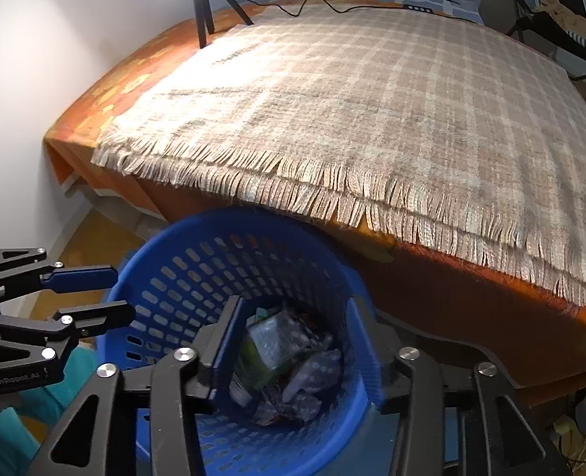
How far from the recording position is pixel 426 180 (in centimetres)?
16.5

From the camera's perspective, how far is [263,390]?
0.346 metres

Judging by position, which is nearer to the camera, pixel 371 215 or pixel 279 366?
pixel 371 215

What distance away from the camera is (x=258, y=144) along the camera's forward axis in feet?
0.681

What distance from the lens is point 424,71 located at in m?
0.232

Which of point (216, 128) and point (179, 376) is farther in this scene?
point (216, 128)

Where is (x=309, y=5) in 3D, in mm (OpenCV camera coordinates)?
(34, -497, 426)

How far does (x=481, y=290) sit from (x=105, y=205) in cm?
91.2

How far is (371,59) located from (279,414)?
480 millimetres

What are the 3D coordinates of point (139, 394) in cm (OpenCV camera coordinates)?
(-4.6, 4.7, 6.2)

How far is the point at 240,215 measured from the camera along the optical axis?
24.0 cm

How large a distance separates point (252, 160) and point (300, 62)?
16.8 centimetres

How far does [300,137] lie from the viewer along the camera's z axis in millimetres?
203

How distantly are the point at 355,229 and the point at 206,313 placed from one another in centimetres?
27.7

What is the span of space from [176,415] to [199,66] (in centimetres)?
41.4

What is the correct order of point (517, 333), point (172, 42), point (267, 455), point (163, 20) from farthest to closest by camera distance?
point (163, 20) > point (172, 42) > point (267, 455) > point (517, 333)

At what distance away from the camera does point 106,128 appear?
0.288 m

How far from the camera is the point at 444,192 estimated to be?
159 mm

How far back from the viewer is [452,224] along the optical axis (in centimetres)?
14.8

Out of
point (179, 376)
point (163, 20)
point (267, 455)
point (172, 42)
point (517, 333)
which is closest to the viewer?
point (179, 376)

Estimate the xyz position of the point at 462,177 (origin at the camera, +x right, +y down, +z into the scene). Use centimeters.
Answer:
(11.9, -4.2, 16.1)

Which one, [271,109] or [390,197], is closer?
[390,197]

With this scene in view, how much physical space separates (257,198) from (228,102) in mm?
139
